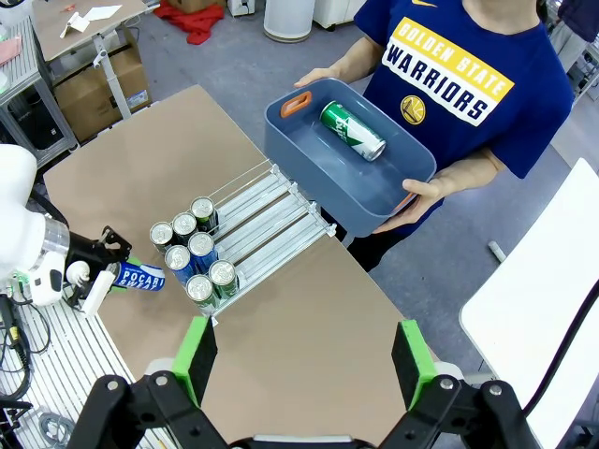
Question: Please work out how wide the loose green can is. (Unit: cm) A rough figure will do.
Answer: 5 cm

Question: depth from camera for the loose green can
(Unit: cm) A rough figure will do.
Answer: 66 cm

